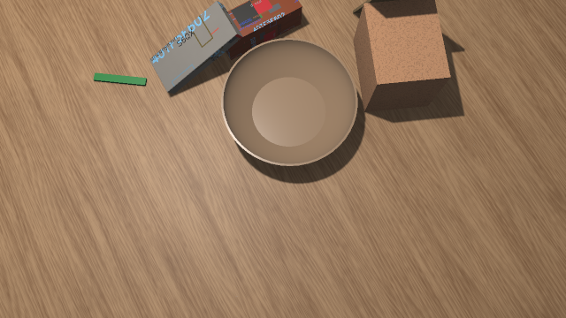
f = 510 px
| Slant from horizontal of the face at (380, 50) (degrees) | 0 |
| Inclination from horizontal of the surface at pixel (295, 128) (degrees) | 0 |
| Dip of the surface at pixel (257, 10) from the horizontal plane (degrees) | 0 |
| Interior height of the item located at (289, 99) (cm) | 4.0 |
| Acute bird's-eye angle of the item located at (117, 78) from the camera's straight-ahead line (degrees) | 85 |
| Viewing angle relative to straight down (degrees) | 15 |
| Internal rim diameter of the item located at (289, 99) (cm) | 16.0 |
